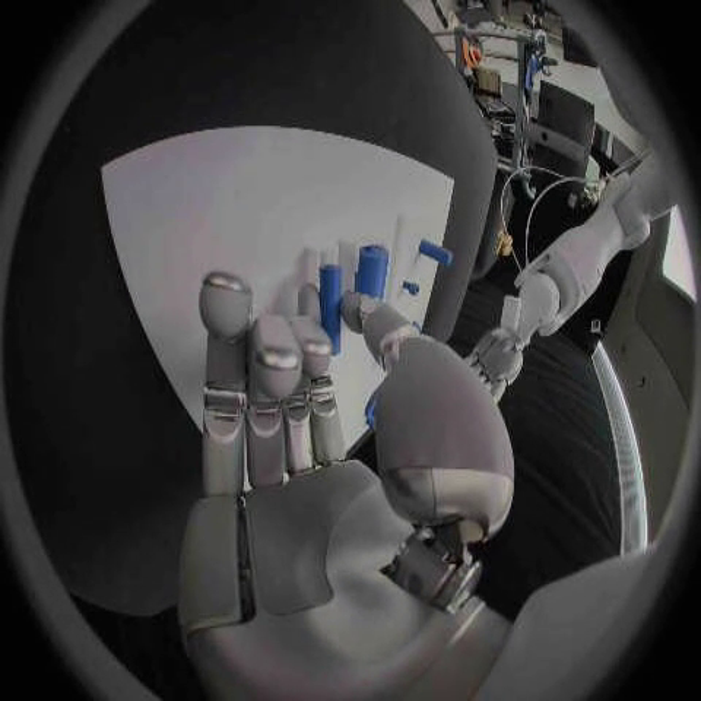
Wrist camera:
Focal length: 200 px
Operator: Please report the distance between the lens and point (387, 227). Report lengths in inches.
Robot: ~7.0 inches
Operator: How much deeper does point (446, 253) sit in the image than point (205, 241) in inches?
Robot: ~4.7 inches
Operator: Let me check the distance from point (177, 247) to point (387, 227). Report lengths in inches.
Robot: ~6.9 inches
Operator: depth from camera for point (381, 282)
Report lengths in inches.
Robot: ~6.2 inches
Operator: what is distance between point (381, 282) and point (205, 241)
Report lengths in inches.
Robot: ~5.0 inches
Operator: Please tell me the depth of point (177, 247) as seen from the camera. Report lengths in inches.
Robot: ~3.0 inches
Operator: Which one is closer up, point (397, 151) or point (346, 400)?
Robot: point (397, 151)
Operator: how far between point (397, 151) and point (446, 253)
Report lengths in inches.
Robot: ~4.3 inches
